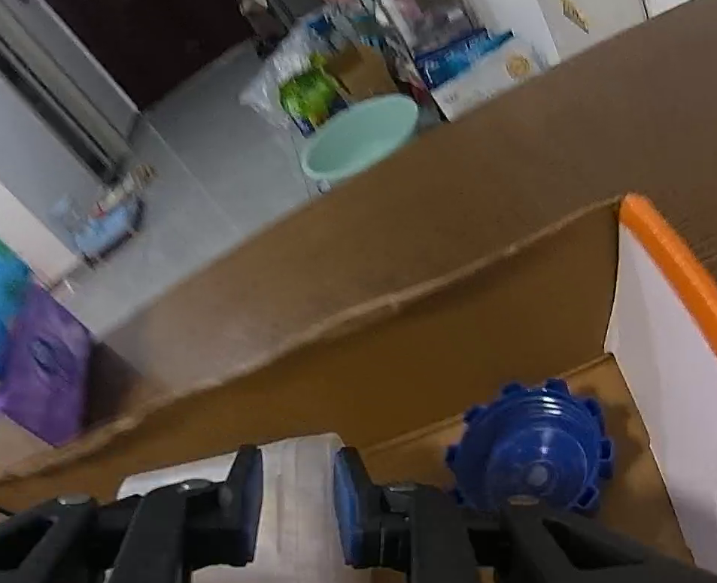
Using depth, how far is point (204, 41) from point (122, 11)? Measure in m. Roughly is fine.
About 0.70 m.
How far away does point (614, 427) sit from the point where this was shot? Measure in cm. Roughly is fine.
Looks like 17 cm.
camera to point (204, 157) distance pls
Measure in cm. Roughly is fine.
Roughly 287 cm.
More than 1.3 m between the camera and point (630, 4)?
No
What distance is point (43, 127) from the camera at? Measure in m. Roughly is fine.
That's 2.78 m.
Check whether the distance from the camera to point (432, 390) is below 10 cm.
No
